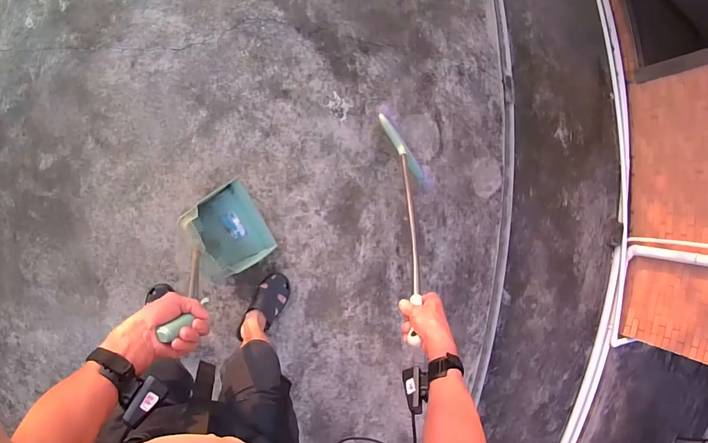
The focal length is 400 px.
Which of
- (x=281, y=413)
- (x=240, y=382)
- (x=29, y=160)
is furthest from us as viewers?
(x=29, y=160)

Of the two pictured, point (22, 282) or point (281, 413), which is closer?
point (281, 413)

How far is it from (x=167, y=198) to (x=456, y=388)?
0.978 metres

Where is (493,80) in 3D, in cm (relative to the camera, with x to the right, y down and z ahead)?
(55.5, -51.9, 141.1)

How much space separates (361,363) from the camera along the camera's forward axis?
129.3 centimetres

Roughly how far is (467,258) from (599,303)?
2.793 feet

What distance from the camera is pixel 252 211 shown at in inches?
46.19

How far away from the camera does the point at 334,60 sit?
4.058 ft

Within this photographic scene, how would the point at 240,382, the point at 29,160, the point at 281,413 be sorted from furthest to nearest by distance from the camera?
1. the point at 29,160
2. the point at 240,382
3. the point at 281,413

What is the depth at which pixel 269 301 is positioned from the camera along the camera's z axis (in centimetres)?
115.1

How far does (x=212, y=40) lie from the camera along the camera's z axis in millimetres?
1121

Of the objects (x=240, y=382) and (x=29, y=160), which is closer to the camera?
(x=240, y=382)

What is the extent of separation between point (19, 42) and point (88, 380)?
4.139ft

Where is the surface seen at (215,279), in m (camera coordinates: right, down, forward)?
(-0.413, 0.176, 1.151)

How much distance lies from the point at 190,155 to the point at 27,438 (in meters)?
0.999

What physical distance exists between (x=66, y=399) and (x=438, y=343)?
49.2 centimetres

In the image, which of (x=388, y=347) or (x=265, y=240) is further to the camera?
(x=388, y=347)

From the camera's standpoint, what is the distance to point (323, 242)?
4.100 ft

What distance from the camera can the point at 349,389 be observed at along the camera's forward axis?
129.2 centimetres

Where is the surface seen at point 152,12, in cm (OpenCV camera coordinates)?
(-61.5, -69.1, 105.6)

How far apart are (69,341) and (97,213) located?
44.8 centimetres

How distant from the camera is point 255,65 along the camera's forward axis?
1172 millimetres

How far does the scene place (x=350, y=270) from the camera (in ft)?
4.198
